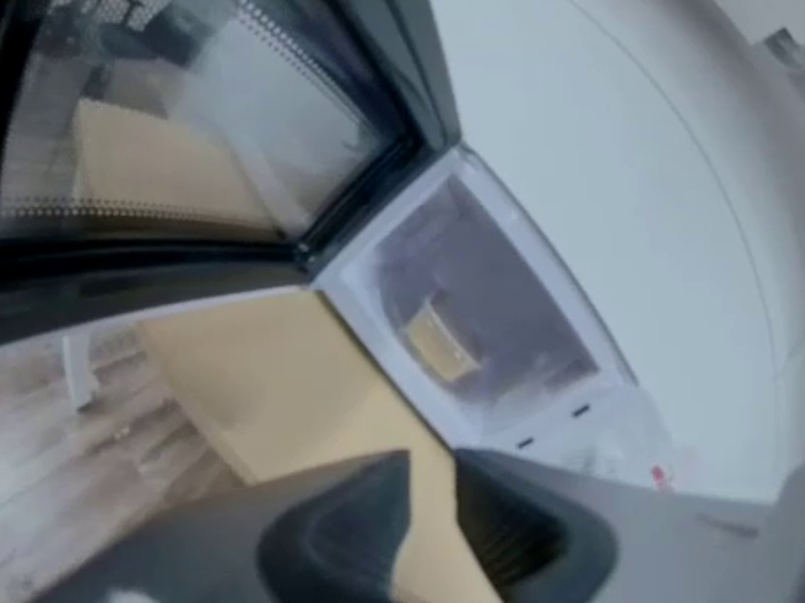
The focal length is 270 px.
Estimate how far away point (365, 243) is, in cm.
29.1
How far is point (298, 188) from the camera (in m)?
0.17
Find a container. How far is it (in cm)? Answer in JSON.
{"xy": [436, 342], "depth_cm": 32.0}
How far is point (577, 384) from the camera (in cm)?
27.7
